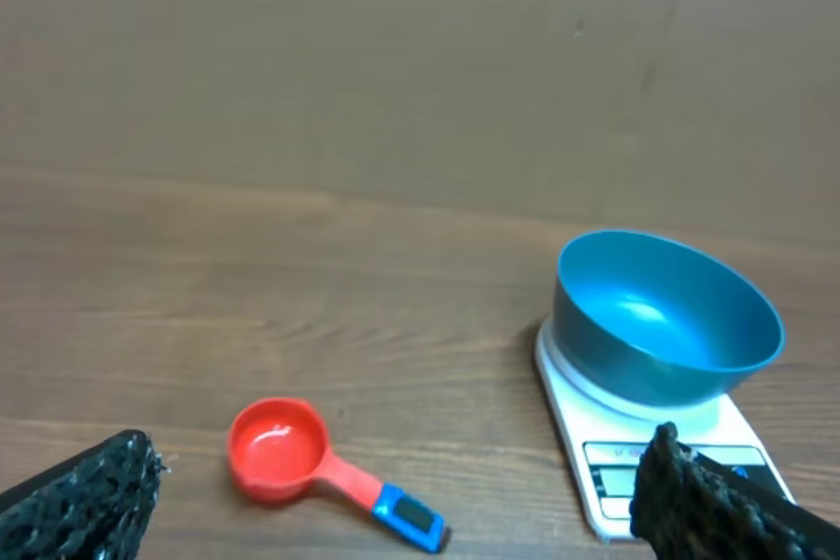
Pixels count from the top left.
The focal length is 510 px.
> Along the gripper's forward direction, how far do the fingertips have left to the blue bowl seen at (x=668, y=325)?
About 31.5 cm.
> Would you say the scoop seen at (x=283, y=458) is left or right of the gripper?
Left.
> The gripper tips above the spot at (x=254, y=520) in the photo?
Yes.
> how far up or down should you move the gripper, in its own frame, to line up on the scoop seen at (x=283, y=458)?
18.4 cm down.
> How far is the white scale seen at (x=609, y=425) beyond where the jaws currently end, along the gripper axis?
About 22.0 cm.
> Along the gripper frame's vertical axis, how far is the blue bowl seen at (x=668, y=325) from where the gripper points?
16.0 cm down.
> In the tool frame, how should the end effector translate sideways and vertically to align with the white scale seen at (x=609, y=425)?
15.3 cm right; 19.0 cm down.
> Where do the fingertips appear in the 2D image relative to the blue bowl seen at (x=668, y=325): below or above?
Below.
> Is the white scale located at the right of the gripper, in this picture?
Yes.
